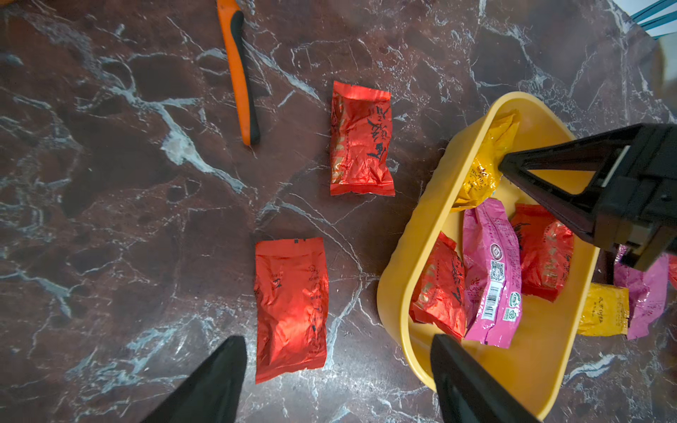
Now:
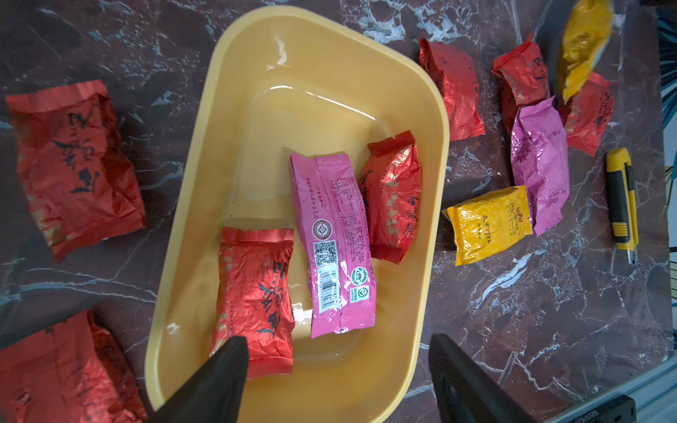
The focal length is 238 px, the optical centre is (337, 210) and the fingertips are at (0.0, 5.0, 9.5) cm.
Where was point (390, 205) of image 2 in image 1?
[551, 254]
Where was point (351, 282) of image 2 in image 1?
[507, 302]
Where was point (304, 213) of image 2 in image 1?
[484, 235]
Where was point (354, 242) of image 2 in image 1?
[515, 270]
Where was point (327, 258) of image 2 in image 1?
[496, 275]
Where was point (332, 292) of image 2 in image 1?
[492, 305]
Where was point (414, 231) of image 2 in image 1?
[564, 281]
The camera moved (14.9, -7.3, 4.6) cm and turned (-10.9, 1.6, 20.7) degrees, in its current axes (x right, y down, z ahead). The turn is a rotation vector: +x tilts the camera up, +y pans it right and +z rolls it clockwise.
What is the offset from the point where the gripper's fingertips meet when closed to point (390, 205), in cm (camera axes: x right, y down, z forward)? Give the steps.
In image 1: (551, 254)
Lens distortion: small
With the camera's turn undone = (551, 254) rotated by (10.9, -1.6, -20.7) degrees = (536, 133)
Parallax in x = 536 - 390 = 146 px
Pixels from centre = 536 - 337 = 199 px
Depth = (focal length * move right - pixels from centre * move ahead) / parallax = (238 * 14.9 - 199 * 4.6) / 146 = (3546.2 - 915.4) / 146 = 2630.8 / 146 = 18.0 cm
Right of the camera = (x - centre x) * depth / focal length = (390 - 337) * 18.0 / 238 = 4.0 cm
Down from the camera = (y - centre y) * depth / focal length = (205 - 210) * 18.0 / 238 = -0.4 cm
From the fingertips = (right, down, depth) - fingertips = (4.0, -0.4, 18.0) - (0.0, 5.0, 9.5) = (4.0, -5.4, 8.5) cm
Would closing now pinch that exact spot? no
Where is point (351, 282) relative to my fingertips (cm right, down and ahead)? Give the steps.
In image 1: (507, 302)
Lens distortion: small
With the camera's turn undone = (507, 302) rotated by (10.9, -1.6, -20.7) degrees = (505, 192)
Parallax in x = 505 - 351 = 154 px
Pixels from centre = 505 - 337 = 168 px
Depth = (focal length * move right - pixels from centre * move ahead) / parallax = (238 * 14.9 - 168 * 4.6) / 154 = (3546.2 - 772.8) / 154 = 2773.4 / 154 = 18.0 cm
Right of the camera: about 1.0 cm
Down from the camera: about 5.1 cm
From the fingertips = (right, down, depth) - fingertips = (1.0, 5.1, 18.0) - (0.0, 5.0, 9.5) = (1.0, 0.1, 8.5) cm
Would closing now pinch that exact spot? no
